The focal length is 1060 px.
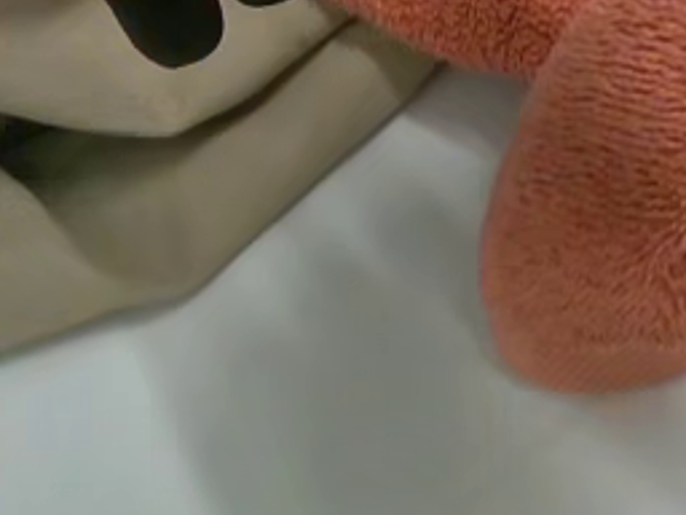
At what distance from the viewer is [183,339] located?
0.827 feet

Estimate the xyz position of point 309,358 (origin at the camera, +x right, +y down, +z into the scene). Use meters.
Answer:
(-0.007, 0.022, 0.235)

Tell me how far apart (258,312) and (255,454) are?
0.035 m

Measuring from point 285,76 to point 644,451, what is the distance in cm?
13.4

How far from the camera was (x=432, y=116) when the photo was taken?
25.9 cm

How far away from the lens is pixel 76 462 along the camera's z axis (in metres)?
0.246

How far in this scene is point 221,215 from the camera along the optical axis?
0.862 ft

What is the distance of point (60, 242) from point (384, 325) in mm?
81

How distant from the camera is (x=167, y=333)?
255mm

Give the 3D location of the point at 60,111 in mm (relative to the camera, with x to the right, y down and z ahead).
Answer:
(-64, -34, 256)

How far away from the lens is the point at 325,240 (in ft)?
0.825

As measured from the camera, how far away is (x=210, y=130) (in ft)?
0.885

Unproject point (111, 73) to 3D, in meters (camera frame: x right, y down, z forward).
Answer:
(-0.056, -0.045, 0.268)

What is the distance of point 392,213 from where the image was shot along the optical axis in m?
0.248

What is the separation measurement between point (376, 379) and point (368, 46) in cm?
8.9

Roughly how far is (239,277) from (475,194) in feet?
0.194

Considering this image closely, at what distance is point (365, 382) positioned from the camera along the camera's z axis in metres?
0.225

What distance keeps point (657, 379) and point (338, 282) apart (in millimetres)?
79
